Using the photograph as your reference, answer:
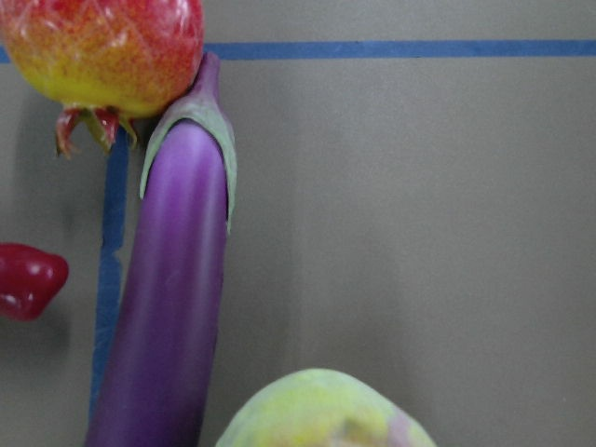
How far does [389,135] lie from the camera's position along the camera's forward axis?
225mm

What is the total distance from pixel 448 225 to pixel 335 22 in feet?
0.416

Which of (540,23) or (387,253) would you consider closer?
(387,253)

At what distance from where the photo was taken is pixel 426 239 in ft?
0.710

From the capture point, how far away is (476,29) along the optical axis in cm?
24.4

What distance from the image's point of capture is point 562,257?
0.721ft

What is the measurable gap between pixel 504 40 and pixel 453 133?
68 millimetres

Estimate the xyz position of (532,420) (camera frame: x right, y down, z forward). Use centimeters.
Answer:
(11.4, 9.6, 20.8)

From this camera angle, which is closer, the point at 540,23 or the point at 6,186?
the point at 6,186

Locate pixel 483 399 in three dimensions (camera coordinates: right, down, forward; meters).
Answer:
(0.090, 0.086, 0.209)

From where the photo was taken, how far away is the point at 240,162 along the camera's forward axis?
0.718 feet

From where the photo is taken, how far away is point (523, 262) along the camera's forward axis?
21.9cm

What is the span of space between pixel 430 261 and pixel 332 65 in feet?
0.379

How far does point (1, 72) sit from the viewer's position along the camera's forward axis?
21.8 centimetres

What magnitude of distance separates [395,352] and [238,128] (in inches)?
5.40

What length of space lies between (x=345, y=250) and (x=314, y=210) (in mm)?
25

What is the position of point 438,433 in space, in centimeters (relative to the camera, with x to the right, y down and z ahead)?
(6.7, 10.1, 20.5)

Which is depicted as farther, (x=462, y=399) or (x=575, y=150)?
(x=575, y=150)

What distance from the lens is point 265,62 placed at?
0.227 metres

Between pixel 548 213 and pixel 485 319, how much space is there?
65 millimetres

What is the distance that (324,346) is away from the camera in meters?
0.208
